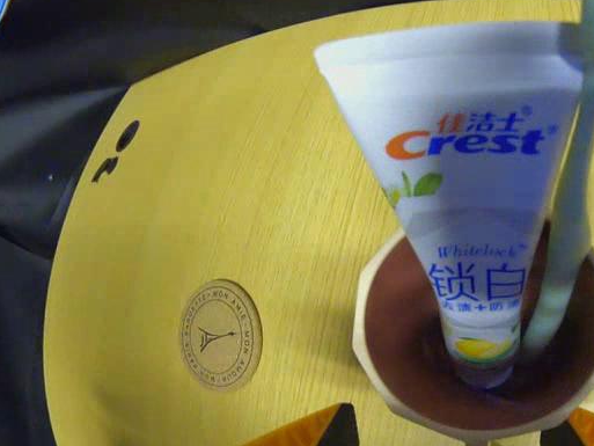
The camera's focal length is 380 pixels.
- the single round coaster @ (220, 334) range from camera: 0.267 m.
- depth at the point at (199, 270): 0.305 m.
- the point at (153, 74) camera distance: 0.555 m.
- the point at (350, 280) range from camera: 0.222 m.
- the point at (329, 114) depth (from camera): 0.286 m.
- the point at (176, 165) range from camera: 0.388 m.
- the point at (203, 140) → the single round coaster @ (220, 334) length: 0.217 m.
